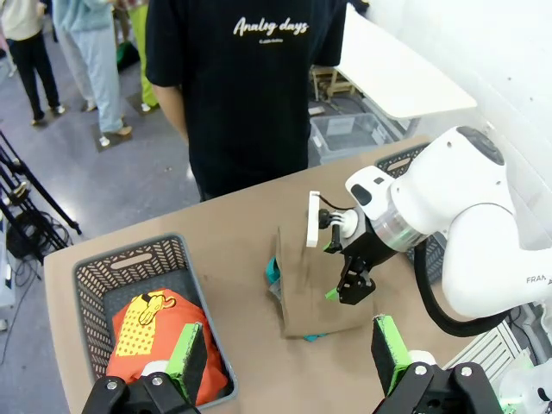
### How far does point (285, 394) lie from the point of view of this shot? Answer in cm.
49 cm

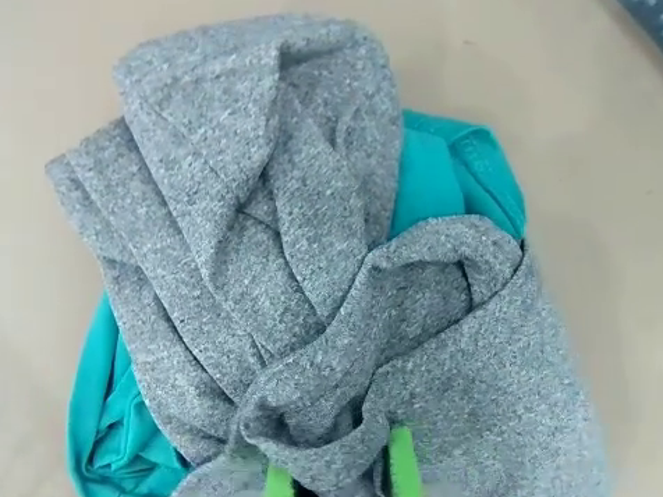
### How far does point (7, 171) lie from the point of view of this shot? Answer in cm.
19 cm

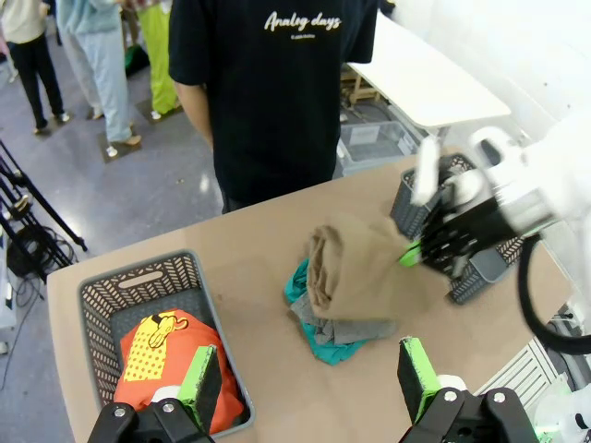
### How far does point (26, 148) lie from the point of view of this shot? Answer in cm.
204 cm

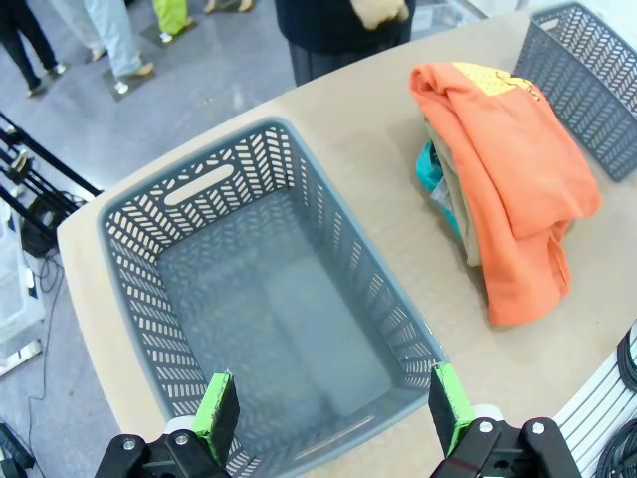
### How far does point (585, 347) lie from the point of view of this shot? Answer in cm.
36 cm

